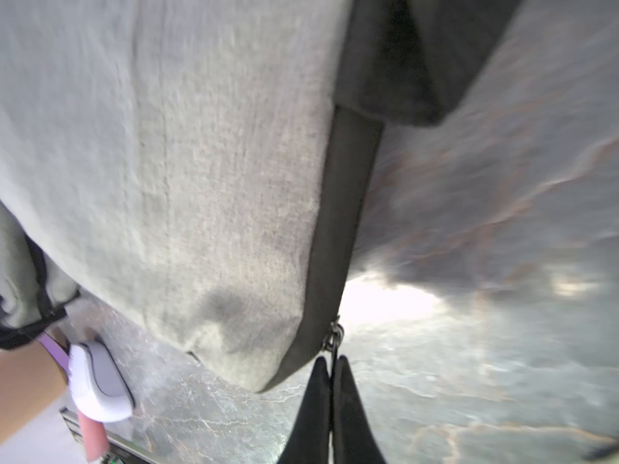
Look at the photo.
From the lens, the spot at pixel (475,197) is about 3.5 inches away.
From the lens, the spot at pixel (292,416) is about 7.2 inches away.
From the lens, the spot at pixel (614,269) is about 3.0 inches away.
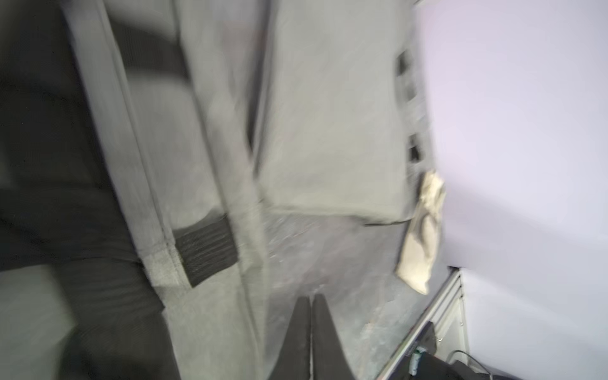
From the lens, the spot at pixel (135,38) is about 6.0 inches away.
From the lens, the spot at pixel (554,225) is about 18.9 inches away.
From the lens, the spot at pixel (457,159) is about 22.3 inches away.
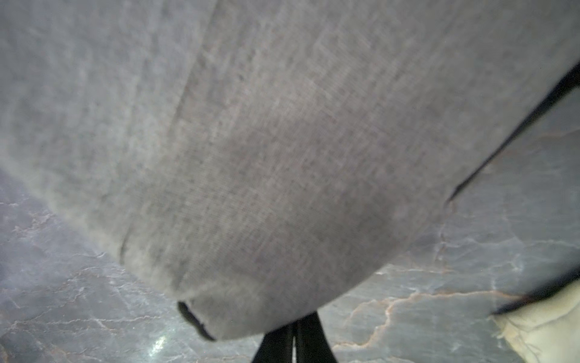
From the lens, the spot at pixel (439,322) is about 4.3 inches away.
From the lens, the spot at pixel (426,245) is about 3.9 inches away.
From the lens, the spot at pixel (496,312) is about 4.1 inches away.
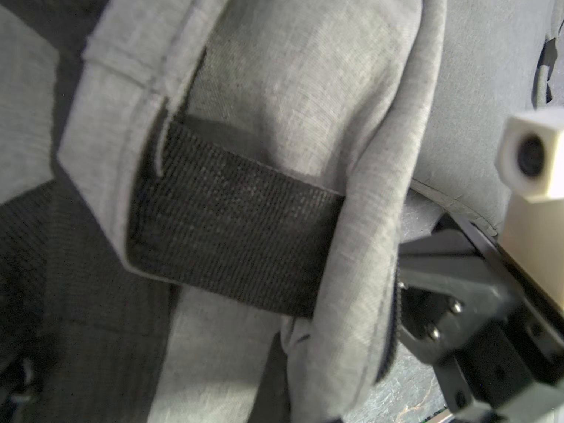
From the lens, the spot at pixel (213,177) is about 2.8 inches away.
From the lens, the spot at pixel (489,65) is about 11.1 inches away.
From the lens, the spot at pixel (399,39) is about 2.9 inches away.
